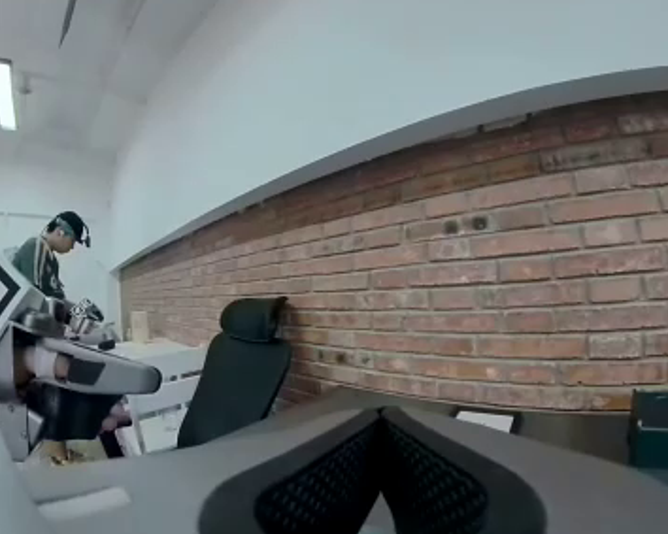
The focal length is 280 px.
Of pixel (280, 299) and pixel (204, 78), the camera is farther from pixel (204, 78).
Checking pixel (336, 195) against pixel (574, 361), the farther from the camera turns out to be pixel (336, 195).
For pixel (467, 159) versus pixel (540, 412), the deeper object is pixel (467, 159).
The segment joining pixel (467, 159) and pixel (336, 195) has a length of 16.6 inches.
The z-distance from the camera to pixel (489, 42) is 17.6 inches.
